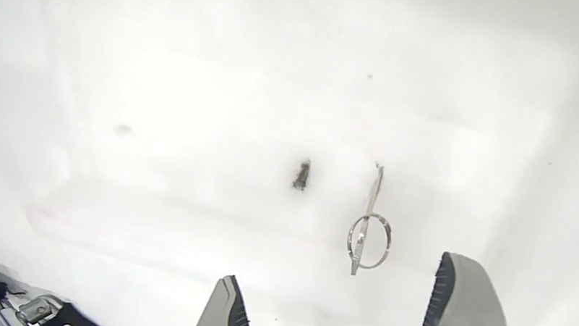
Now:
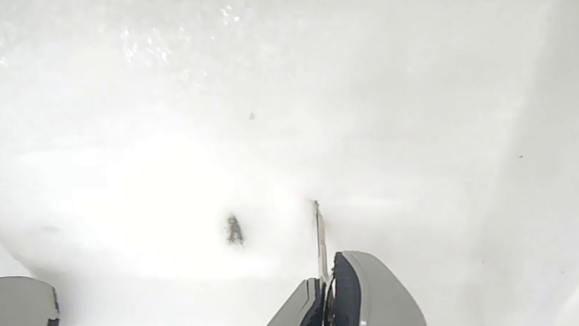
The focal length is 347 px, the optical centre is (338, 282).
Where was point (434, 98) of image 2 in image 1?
[410, 224]
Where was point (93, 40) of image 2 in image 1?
[22, 18]
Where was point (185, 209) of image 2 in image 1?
[68, 250]
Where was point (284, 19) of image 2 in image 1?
[275, 89]
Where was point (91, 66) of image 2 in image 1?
[6, 46]
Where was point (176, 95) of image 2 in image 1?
[106, 118]
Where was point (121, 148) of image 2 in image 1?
[7, 154]
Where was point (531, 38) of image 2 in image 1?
[519, 201]
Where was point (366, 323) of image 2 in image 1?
moved
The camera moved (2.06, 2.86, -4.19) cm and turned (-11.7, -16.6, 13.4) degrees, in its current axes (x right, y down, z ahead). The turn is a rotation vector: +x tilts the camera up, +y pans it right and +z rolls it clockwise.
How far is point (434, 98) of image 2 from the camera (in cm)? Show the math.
Match in image 1: (410, 224)
Lens distortion: small
Without the rotation = (410, 224) rotated by (11.7, 16.6, -13.4) degrees = (505, 105)
Parallax in x = 505 - 434 = 71 px
Pixels from centre = 505 - 338 = 167 px
Depth = (focal length * move right - pixels from centre * move ahead) / parallax = (347 * 2.06 - 167 * (-4.19)) / 71 = (714.82 - (-699.73)) / 71 = 1414.55 / 71 = 19.9 cm
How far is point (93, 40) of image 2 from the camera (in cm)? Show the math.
Match in image 1: (22, 18)
Lens distortion: too large to triangulate
Depth by eye ≈ 21.7 cm
